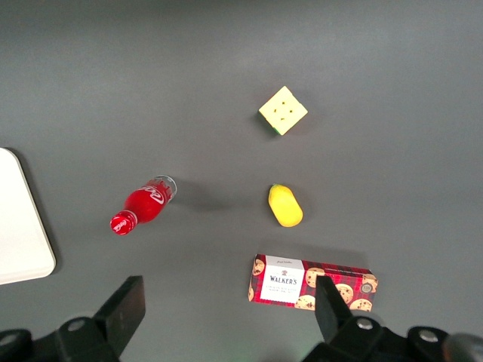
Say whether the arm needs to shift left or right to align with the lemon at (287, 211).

right

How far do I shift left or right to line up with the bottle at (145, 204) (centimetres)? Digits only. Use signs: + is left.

13.8

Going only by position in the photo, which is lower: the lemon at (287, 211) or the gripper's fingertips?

the gripper's fingertips

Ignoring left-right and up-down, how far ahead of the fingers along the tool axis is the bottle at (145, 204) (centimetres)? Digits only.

27.2

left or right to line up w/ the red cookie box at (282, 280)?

right

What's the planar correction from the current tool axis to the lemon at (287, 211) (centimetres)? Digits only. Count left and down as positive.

(-8.3, 4.5)

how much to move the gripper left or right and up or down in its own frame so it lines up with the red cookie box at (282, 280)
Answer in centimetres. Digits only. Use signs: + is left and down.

(-7.9, 18.4)

